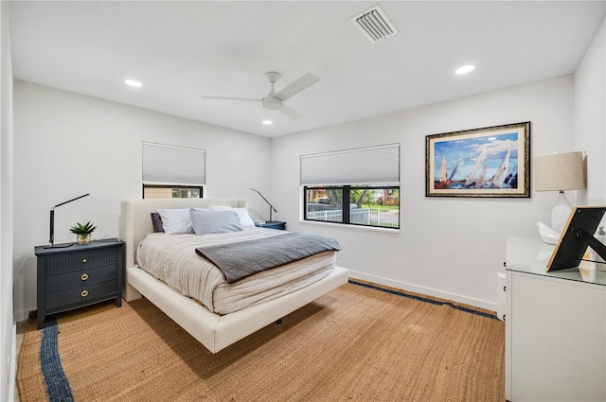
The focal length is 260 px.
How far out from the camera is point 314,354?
207 cm

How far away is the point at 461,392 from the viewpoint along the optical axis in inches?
66.4

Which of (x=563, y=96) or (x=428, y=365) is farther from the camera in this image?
(x=563, y=96)

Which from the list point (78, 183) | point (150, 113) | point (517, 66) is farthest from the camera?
point (150, 113)

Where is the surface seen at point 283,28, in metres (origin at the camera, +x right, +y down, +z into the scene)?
(-0.14, -1.22, 1.82)

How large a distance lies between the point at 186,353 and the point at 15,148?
2665mm

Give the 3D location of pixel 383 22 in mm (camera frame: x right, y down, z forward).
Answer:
(544, -1204, 1730)

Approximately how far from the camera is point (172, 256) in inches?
93.6

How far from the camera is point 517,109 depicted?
2.68m

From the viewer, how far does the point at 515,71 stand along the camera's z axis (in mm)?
2383

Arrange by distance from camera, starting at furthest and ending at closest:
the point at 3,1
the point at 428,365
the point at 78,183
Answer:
the point at 78,183 > the point at 428,365 > the point at 3,1

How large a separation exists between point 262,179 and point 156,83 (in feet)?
8.52

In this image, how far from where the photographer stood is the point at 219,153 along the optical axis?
4.32m

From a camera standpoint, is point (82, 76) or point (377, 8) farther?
point (82, 76)

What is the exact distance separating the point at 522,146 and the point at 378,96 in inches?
61.6

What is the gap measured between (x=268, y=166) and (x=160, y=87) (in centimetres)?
259

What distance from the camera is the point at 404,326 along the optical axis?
251 centimetres

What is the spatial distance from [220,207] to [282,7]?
2781 mm

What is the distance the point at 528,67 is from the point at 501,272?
1907 mm

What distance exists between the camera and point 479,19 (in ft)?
5.58

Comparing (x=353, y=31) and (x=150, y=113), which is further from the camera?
(x=150, y=113)

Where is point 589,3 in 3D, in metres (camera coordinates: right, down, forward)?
(1.73, -1.20, 1.56)

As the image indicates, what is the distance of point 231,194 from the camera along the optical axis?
4504 mm
